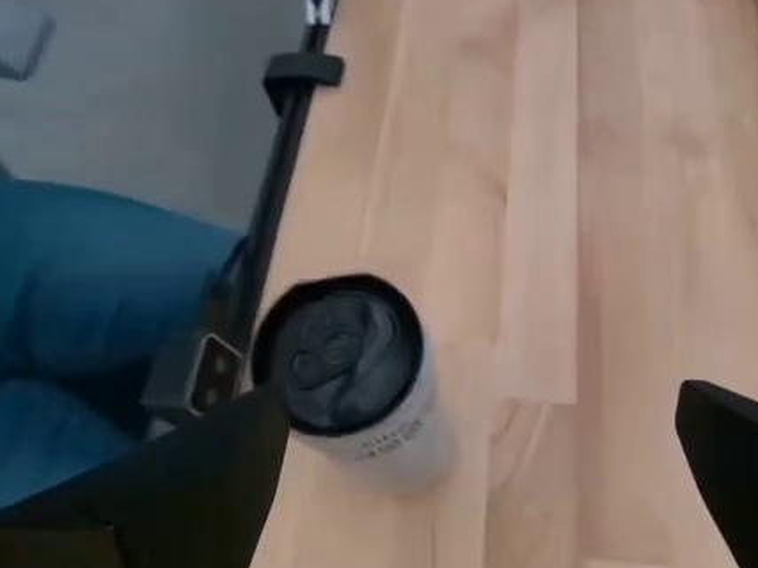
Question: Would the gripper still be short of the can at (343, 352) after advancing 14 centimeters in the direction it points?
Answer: No

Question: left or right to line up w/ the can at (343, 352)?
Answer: Left

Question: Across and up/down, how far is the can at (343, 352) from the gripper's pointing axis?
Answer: Left: 3.9 centimeters, down: 2.2 centimeters

